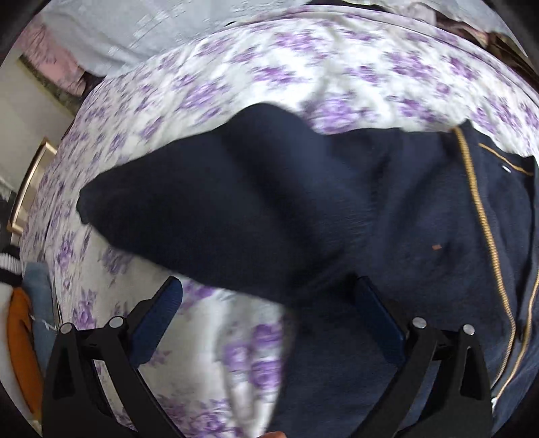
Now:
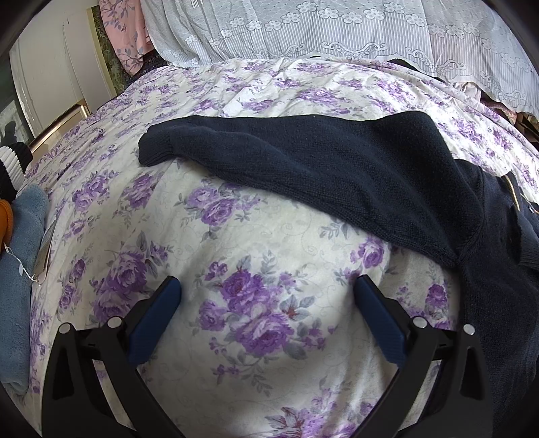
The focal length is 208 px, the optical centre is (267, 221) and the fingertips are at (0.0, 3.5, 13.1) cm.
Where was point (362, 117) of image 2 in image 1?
[228, 114]
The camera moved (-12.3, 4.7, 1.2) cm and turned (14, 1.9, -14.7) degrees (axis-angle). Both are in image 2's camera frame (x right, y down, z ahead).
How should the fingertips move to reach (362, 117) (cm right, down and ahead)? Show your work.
Match in image 1: (228, 114)
Lens distortion: too large to triangulate
Estimated depth ≈ 18.5 cm
Right of the camera ≈ 10.3 cm
Down from the camera ≈ -11.1 cm
Offset = (right, down, depth) - fingertips = (10.3, -11.1, 18.5) - (0.0, 3.5, 13.1) = (10.3, -14.6, 5.4) cm
Is that point where the fingertips would close? no
